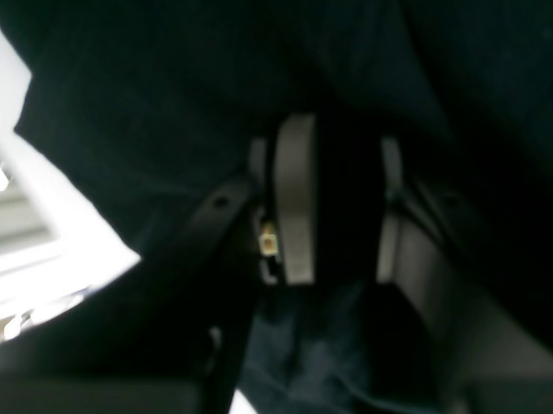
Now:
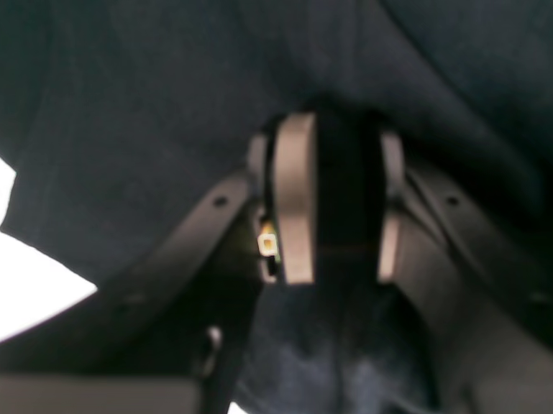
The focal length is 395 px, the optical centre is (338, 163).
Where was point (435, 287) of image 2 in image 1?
on the gripper
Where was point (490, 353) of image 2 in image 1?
on the gripper
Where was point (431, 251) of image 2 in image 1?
on the gripper
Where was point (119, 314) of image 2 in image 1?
on the gripper
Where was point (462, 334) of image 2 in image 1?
on the gripper
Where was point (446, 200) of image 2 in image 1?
on the gripper
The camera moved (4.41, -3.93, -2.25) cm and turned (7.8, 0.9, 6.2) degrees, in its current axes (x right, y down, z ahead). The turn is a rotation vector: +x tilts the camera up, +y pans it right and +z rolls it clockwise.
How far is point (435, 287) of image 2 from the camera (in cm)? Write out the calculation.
In image 1: it moves with the camera, so can't triangulate
Estimated depth ≈ 7.8 cm
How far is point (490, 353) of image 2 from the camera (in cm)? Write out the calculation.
In image 1: it moves with the camera, so can't triangulate
Estimated depth ≈ 5.9 cm
